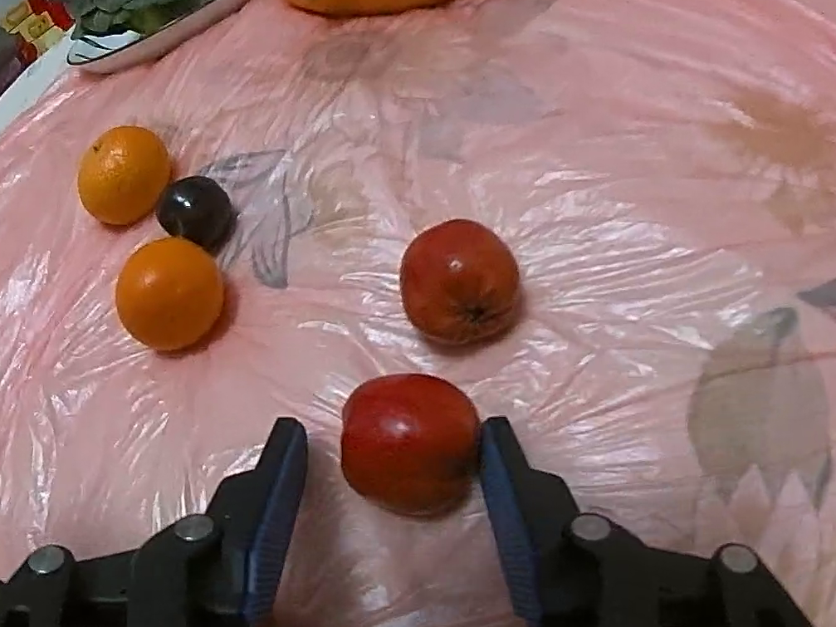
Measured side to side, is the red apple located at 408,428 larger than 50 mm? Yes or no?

No

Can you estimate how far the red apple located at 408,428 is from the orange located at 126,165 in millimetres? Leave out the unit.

162

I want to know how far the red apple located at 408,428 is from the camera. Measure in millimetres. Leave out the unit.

106

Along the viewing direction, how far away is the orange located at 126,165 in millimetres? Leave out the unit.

187

